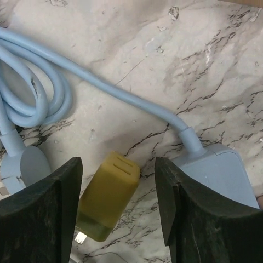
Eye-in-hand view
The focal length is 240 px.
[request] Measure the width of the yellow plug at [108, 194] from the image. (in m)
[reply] 0.025 metres
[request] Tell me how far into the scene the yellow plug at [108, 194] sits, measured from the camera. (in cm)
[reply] 13.7 centimetres
